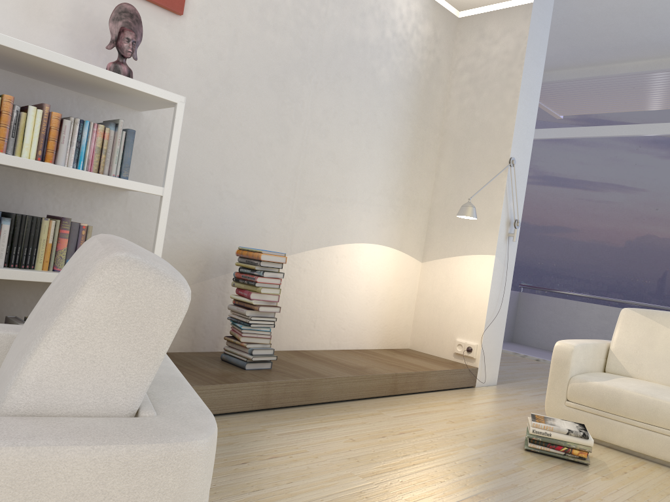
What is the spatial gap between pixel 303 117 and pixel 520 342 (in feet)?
18.6

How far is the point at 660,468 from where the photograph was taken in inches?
126

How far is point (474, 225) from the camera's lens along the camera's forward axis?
489cm

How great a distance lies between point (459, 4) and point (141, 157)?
10.8ft

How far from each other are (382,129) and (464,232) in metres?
1.13

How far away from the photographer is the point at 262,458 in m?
2.43

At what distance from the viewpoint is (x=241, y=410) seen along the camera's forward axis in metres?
3.02

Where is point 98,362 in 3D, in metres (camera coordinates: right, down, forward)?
(-0.38, 0.18, 0.93)

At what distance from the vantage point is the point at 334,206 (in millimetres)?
4350

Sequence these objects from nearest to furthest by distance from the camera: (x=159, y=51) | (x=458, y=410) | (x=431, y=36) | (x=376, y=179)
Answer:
(x=159, y=51)
(x=458, y=410)
(x=376, y=179)
(x=431, y=36)

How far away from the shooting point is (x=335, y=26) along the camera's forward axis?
4178 millimetres

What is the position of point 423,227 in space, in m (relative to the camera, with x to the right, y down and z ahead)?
(0.79, -0.21, 5.18)

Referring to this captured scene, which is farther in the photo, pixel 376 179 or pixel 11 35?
pixel 376 179

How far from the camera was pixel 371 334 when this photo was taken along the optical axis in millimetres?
4816

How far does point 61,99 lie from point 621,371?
12.5 ft

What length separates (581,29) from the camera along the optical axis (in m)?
5.99

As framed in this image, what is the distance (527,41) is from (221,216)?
294 centimetres

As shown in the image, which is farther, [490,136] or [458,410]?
[490,136]

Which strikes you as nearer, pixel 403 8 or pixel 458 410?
pixel 458 410

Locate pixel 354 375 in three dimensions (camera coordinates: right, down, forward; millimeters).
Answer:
(121, 782, 3640)

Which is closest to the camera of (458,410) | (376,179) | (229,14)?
(229,14)

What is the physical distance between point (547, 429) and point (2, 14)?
3.40 meters

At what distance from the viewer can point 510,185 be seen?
4.77 metres
